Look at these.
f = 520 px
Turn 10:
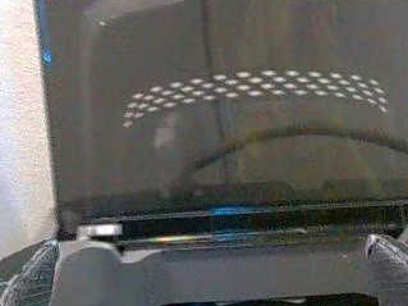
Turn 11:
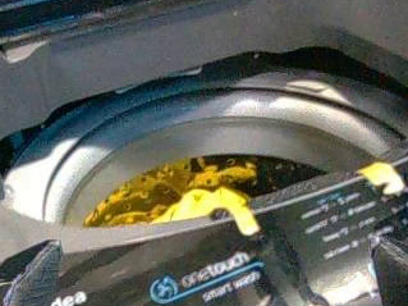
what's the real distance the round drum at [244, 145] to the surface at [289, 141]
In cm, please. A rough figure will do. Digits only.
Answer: 5
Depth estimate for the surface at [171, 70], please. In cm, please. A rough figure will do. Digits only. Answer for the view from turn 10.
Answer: 51
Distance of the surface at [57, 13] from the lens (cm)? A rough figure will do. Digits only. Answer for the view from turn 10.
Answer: 50
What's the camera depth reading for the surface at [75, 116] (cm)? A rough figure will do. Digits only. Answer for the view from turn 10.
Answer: 51
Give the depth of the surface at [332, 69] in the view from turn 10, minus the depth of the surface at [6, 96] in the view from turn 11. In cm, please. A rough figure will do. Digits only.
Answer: 11
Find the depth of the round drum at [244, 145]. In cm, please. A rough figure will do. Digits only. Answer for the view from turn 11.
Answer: 62
